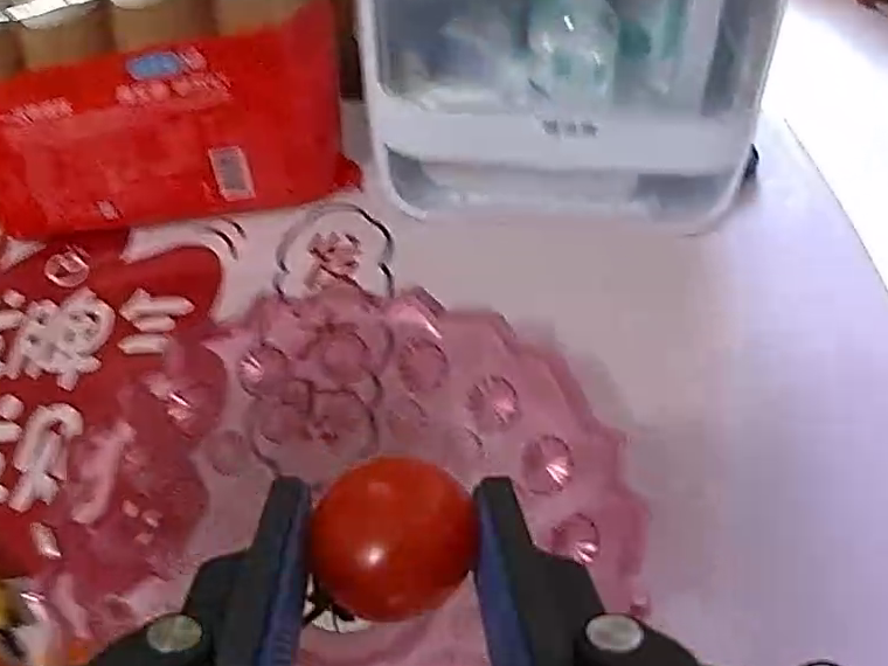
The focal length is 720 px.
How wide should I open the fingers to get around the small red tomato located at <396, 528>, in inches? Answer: 1.0 in
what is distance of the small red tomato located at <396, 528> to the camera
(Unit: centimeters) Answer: 10.2 cm
